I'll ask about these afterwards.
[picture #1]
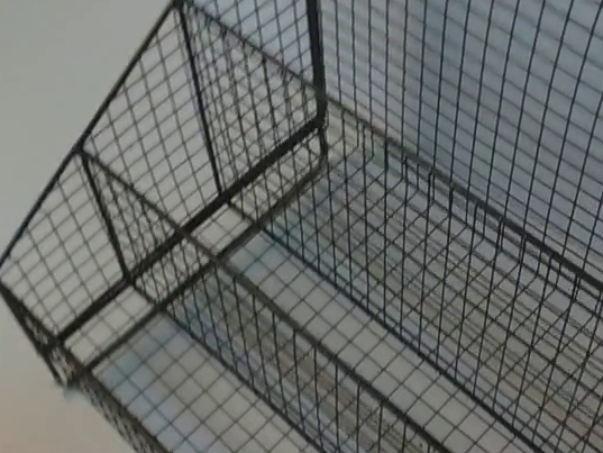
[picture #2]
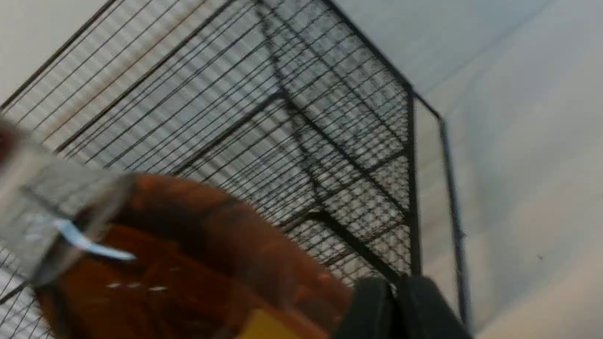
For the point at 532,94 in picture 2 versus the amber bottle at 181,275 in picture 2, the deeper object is the point at 532,94 in picture 2.
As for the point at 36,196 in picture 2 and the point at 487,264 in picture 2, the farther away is the point at 487,264 in picture 2.
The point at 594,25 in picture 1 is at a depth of 0.499 m.
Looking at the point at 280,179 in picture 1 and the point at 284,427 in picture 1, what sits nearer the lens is the point at 284,427 in picture 1.
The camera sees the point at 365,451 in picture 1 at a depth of 0.567 m.
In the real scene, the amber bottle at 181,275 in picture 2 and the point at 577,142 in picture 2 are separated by 0.312 m, point to point.
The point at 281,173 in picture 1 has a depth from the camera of 0.690 m.
